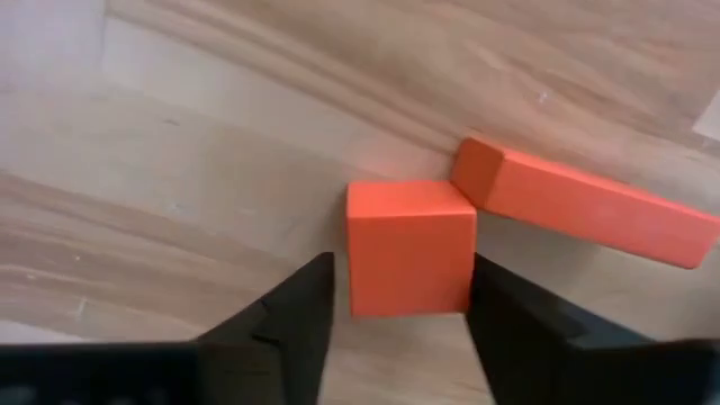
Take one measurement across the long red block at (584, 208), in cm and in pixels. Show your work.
Actual span ≈ 1.5 cm
Edges: (576, 236), (594, 175)
Apparent span = √((594 − 576)² + (236 − 175)²) = 64 px
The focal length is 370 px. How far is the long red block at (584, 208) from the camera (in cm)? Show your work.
Depth = focal length × actual span / apparent span = 370 × 1.5 / 64 = 8.7 cm
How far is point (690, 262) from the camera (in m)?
0.09
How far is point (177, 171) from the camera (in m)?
0.11
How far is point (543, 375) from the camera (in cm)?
6.5
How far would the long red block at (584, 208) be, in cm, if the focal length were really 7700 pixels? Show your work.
Depth = focal length × actual span / apparent span = 7700 × 1.5 / 64 = 180.5 cm
